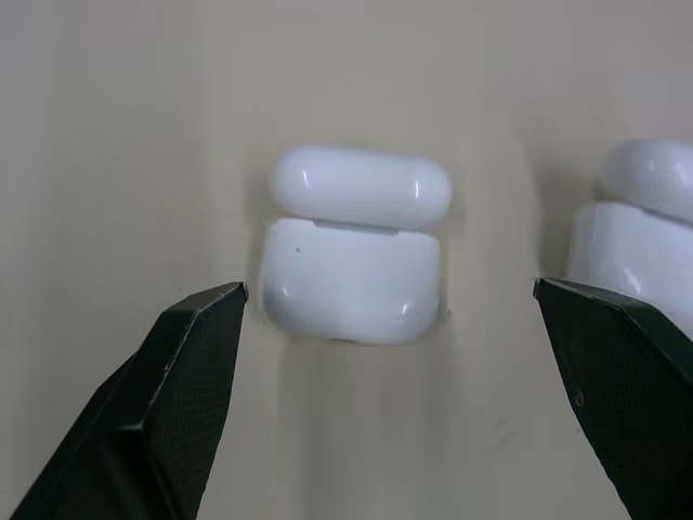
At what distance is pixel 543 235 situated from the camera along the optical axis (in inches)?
5.96

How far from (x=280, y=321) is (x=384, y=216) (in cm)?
4.2

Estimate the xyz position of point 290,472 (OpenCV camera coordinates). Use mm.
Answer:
(-14, 59, 122)

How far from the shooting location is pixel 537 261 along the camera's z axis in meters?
0.15

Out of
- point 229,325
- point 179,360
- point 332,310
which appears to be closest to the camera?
point 179,360

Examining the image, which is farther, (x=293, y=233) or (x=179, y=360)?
(x=293, y=233)

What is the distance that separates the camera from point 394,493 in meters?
0.12

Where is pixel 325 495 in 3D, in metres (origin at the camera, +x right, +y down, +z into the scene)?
(-0.005, 0.066, 0.122)

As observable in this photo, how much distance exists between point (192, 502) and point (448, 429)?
0.09 metres

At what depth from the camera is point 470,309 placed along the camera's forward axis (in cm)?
13.9

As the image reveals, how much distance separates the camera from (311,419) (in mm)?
127

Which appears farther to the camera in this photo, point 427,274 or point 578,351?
point 427,274

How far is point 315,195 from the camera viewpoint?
0.12 meters

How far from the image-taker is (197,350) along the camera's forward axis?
7.1cm

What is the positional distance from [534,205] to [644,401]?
0.337 ft

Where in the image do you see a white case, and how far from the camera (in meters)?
(353, 261), 0.119 meters

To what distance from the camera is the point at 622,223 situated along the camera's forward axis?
13.5 centimetres
